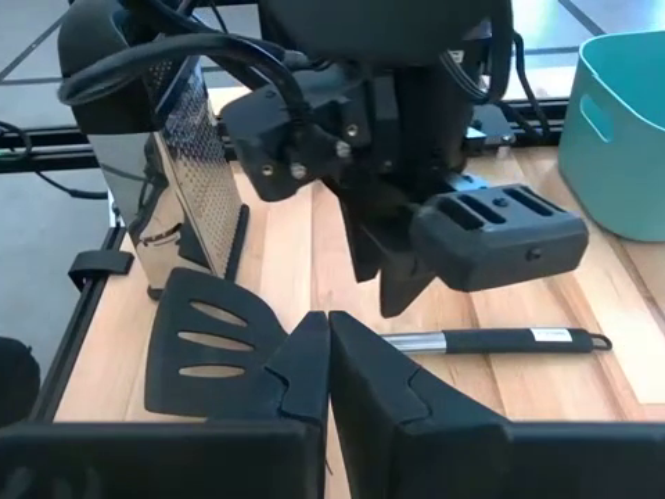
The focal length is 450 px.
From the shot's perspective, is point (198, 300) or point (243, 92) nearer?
point (198, 300)

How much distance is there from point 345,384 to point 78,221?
187.3cm

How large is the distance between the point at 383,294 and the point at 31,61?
336.2cm

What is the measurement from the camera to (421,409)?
62 mm

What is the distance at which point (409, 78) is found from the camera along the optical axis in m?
0.182

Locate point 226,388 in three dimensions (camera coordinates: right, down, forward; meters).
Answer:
(-0.077, 0.100, 0.317)

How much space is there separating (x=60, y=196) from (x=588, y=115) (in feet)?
6.296

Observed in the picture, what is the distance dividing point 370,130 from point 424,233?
0.051m

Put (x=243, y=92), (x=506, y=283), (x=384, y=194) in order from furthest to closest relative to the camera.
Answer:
(x=243, y=92) > (x=384, y=194) > (x=506, y=283)

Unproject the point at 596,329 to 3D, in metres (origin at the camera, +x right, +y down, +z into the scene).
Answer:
(0.208, 0.063, 0.375)

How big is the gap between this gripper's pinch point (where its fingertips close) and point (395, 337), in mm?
253

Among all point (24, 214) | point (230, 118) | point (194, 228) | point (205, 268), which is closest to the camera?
point (230, 118)

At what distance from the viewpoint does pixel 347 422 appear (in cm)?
8.4

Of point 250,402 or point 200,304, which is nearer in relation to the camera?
point 250,402

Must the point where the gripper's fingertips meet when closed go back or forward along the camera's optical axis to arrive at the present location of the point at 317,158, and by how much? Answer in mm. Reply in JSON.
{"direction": "forward", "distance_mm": 71}

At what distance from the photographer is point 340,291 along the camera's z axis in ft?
1.319

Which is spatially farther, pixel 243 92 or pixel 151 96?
pixel 243 92

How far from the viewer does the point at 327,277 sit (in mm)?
414

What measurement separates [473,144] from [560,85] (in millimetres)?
221

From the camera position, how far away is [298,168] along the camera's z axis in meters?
0.179

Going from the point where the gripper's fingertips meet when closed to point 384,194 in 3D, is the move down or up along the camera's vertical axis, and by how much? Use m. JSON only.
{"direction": "up", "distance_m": 0.044}

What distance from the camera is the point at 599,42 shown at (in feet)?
1.486

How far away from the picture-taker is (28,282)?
146.1cm

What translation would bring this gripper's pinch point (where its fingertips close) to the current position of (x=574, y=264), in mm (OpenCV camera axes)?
(86, -14, 58)

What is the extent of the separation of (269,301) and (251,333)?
0.046 metres

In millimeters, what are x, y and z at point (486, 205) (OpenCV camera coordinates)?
(53, -15, 162)

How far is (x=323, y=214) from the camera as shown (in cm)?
47.3
